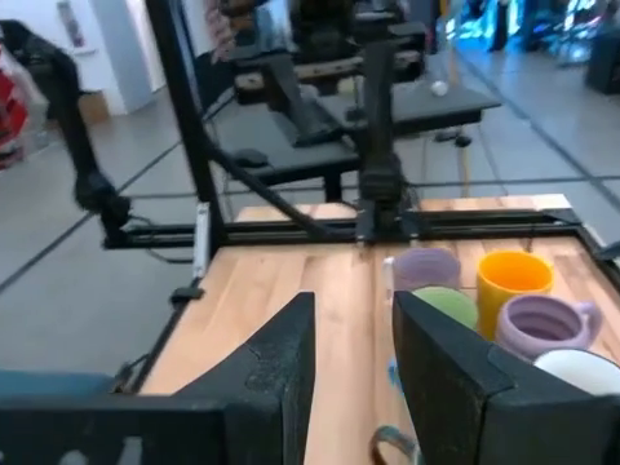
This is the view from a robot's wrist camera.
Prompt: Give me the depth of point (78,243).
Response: Depth: 107.3in.

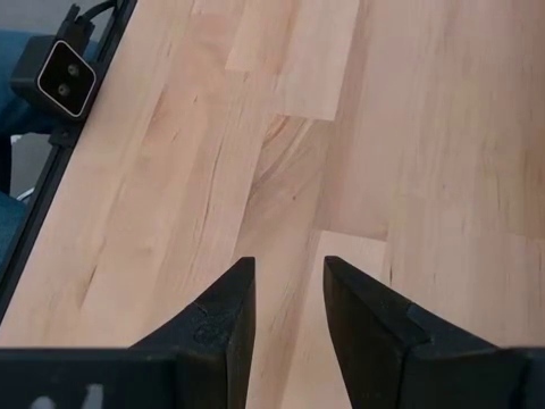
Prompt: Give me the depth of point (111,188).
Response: Depth: 10.6in.

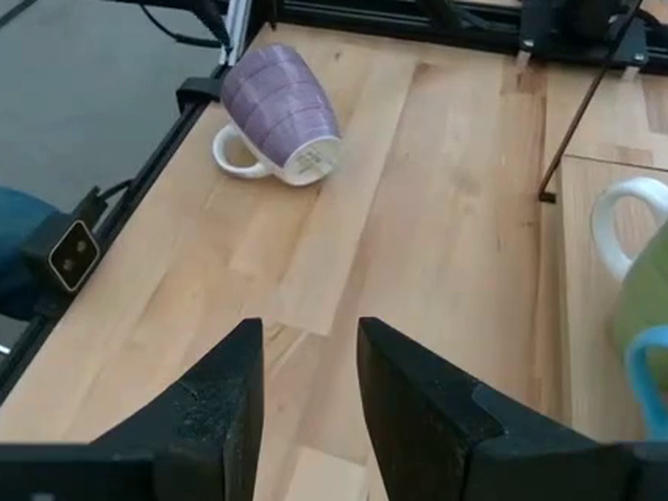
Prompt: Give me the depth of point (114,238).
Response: Depth: 16.2in.

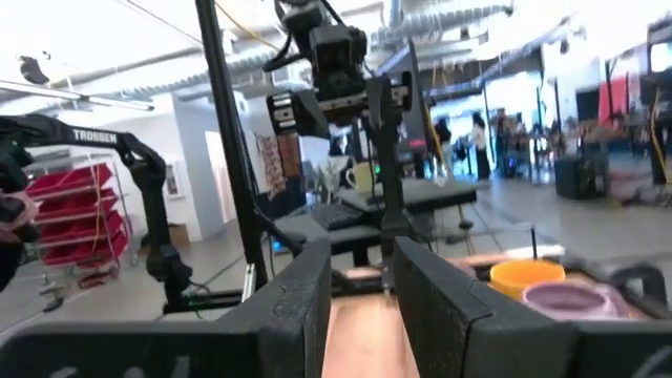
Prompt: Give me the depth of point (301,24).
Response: Depth: 17.3in.

